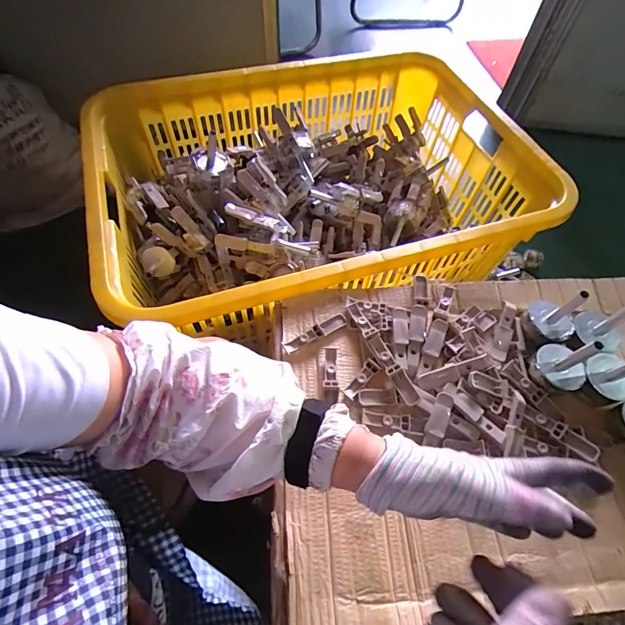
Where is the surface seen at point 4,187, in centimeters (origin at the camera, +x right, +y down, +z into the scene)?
(-84.3, -34.2, 103.3)

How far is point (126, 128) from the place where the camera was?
0.884 metres

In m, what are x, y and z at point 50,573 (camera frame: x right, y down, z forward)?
(-0.148, 0.148, 0.213)

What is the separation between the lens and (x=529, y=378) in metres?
0.495

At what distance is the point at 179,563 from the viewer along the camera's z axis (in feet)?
1.226

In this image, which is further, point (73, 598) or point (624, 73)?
point (624, 73)

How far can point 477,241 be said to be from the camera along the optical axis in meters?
0.616

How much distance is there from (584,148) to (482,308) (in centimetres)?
139.7

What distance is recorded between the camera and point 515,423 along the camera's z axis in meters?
0.461

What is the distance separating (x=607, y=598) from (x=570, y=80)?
4.983 ft

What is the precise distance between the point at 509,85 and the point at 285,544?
1676 millimetres

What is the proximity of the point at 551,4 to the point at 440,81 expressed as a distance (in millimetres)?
634

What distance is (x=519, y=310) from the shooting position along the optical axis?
55.1cm

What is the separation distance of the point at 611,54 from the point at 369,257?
4.328 ft

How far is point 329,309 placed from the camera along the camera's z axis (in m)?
0.544

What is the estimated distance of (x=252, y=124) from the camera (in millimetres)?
995

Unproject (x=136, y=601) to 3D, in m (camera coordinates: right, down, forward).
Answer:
(-0.149, 0.244, 0.318)

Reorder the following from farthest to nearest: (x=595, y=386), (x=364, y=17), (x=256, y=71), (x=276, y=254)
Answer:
(x=364, y=17)
(x=256, y=71)
(x=276, y=254)
(x=595, y=386)

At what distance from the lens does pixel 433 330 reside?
516 mm

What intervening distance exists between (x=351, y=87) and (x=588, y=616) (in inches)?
42.12

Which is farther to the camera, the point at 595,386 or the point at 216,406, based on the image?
the point at 595,386

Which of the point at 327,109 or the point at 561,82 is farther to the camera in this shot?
the point at 561,82

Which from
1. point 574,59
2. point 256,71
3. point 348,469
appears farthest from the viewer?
point 574,59
